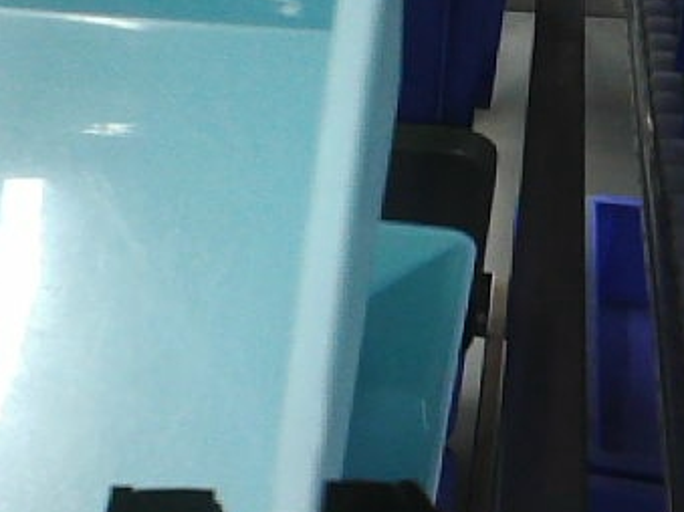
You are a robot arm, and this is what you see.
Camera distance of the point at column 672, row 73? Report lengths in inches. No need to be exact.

Looks like 31 in.

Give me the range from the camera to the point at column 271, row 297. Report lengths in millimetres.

Somewhere near 214 mm.

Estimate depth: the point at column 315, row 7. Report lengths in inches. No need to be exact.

It's 9 in away.

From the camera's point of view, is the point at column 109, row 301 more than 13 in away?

No

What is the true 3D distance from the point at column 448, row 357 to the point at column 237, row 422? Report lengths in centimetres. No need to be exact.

Just about 29 cm.

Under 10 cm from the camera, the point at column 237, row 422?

No

